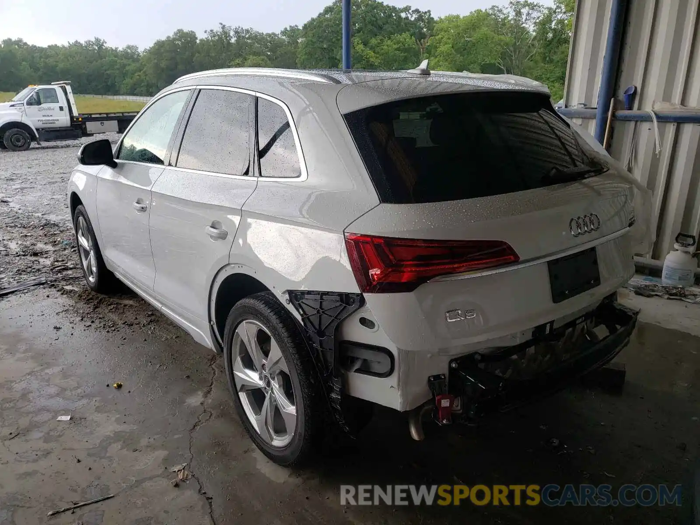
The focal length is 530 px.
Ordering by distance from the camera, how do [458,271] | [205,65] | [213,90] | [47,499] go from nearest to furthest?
[458,271]
[47,499]
[213,90]
[205,65]

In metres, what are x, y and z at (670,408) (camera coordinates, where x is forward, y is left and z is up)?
(2.91, -1.75, -0.79)

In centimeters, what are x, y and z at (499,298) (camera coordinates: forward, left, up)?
(186, -52, -13)

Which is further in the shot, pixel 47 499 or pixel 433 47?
pixel 433 47

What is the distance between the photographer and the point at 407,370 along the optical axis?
72.6 inches

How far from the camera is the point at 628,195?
2.39 metres

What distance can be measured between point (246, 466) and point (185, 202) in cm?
134

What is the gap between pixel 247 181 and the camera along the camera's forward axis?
2.44m

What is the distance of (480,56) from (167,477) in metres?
24.4

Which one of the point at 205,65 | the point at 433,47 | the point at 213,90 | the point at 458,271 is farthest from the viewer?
the point at 433,47

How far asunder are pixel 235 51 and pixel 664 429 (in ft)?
67.3

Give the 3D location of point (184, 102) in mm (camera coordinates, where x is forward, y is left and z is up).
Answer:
(3119, 963, 935)

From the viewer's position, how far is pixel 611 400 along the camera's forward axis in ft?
9.82

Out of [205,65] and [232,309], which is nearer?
[232,309]

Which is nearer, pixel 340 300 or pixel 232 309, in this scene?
pixel 340 300

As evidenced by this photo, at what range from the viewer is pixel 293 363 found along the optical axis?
7.02 feet

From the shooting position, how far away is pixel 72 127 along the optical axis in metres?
18.7

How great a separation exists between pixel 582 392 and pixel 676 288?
7.54 ft

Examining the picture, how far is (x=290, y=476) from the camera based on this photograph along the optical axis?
2447 mm

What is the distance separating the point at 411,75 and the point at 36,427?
2.67 metres

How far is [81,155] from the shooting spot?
3654mm

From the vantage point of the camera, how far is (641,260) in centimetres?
521

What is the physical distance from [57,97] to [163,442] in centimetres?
1889
